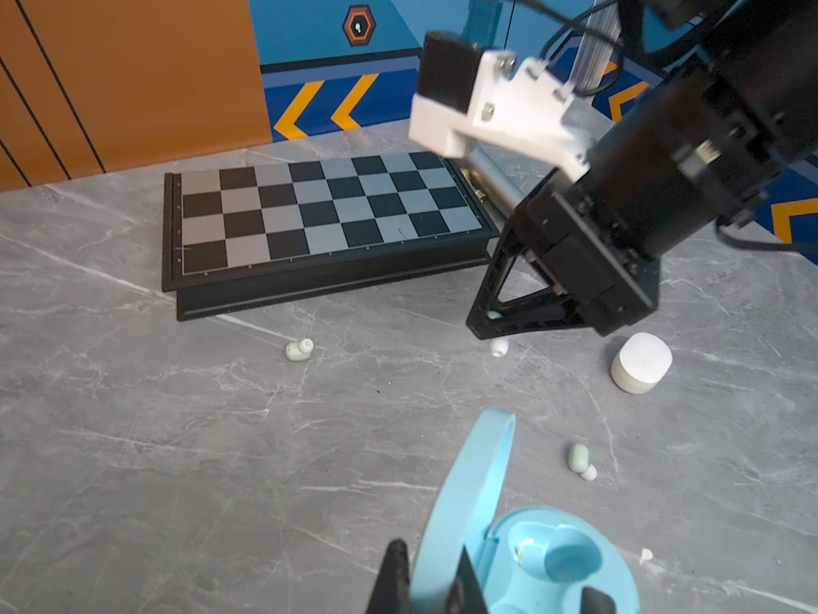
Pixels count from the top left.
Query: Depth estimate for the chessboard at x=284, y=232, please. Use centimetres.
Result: The chessboard at x=284, y=232 sits about 39.4 centimetres away.
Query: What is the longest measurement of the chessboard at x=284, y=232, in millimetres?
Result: That's around 315 millimetres.
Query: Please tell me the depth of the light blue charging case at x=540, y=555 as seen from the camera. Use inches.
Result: It's roughly 4.6 inches from the lens.
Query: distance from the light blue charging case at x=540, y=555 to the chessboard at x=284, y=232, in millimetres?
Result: The distance is about 355 millimetres.
